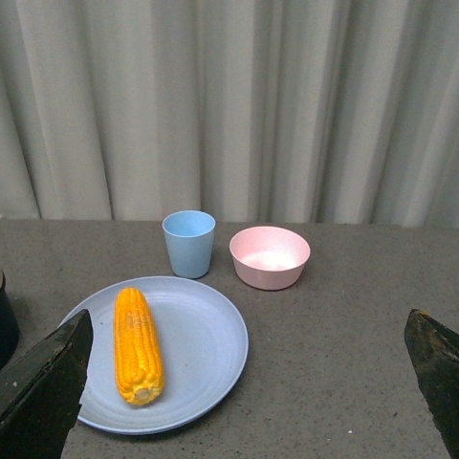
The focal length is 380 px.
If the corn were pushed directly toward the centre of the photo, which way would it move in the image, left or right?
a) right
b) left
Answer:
a) right
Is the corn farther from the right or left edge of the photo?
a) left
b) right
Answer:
b) right
